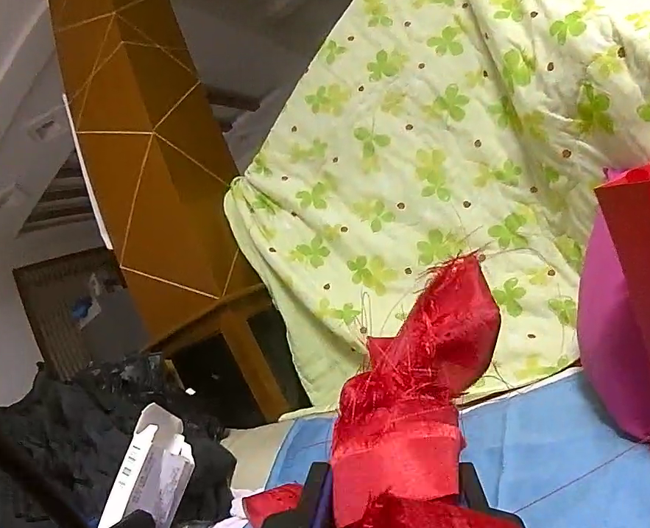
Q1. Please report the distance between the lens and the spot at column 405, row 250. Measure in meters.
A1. 1.19

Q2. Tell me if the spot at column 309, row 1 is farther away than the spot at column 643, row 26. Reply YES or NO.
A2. YES

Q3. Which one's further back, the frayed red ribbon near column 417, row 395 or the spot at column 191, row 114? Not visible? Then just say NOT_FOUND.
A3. spot at column 191, row 114

